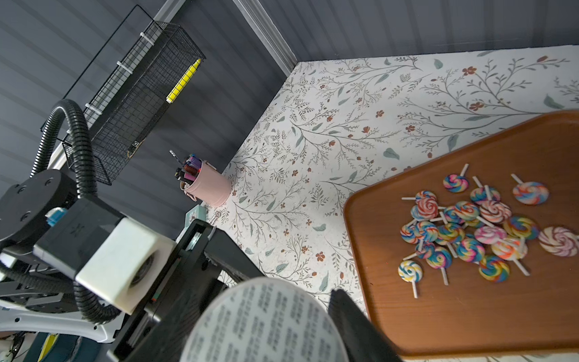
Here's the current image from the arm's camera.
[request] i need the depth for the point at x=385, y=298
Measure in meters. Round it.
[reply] approx. 0.33 meters
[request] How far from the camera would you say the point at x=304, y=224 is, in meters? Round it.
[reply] approx. 0.46 meters
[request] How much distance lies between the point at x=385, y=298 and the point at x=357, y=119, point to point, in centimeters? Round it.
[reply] approx. 32 centimeters
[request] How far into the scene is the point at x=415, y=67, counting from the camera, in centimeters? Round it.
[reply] approx. 48 centimeters
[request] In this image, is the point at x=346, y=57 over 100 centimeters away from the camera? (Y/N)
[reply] N
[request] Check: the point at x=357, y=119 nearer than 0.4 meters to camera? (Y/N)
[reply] N
